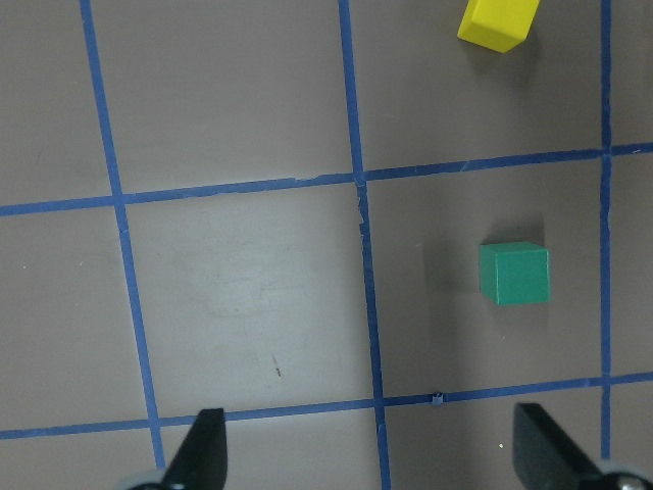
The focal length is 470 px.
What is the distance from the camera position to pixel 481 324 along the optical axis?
490mm

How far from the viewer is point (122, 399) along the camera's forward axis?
50.3 centimetres

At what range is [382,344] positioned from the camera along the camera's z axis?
0.49m

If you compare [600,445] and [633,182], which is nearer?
[633,182]

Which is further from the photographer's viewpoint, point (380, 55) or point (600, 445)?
point (600, 445)

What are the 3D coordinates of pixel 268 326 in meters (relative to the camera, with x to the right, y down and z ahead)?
(-0.063, 0.082, 0.490)

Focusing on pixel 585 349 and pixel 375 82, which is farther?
pixel 585 349

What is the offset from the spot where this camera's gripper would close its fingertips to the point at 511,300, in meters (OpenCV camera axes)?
(0.155, -0.008, 0.274)

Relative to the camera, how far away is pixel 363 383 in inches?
19.70

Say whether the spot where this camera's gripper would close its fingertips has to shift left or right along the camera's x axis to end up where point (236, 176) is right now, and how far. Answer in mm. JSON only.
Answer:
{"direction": "left", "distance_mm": 104}

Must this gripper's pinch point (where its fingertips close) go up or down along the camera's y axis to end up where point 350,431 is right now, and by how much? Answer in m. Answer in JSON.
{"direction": "down", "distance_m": 0.141}

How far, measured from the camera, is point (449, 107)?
1.493 ft

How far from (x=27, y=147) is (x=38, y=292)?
146mm

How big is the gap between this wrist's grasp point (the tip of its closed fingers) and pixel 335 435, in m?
0.38

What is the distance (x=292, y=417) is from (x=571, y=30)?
0.47m

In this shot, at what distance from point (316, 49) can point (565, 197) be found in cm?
28.3

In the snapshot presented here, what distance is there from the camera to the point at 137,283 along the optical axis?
1.583 feet

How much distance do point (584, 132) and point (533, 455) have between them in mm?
416

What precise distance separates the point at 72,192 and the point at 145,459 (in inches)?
11.58

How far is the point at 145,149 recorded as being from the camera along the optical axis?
1.513ft

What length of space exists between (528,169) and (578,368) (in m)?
0.22

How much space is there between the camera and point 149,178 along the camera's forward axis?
0.47 meters

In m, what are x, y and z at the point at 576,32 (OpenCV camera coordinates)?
(0.233, -0.202, 0.444)

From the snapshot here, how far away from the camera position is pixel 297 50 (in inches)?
17.58

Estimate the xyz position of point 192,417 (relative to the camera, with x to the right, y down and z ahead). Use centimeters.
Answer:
(-14.6, 18.2, 50.6)
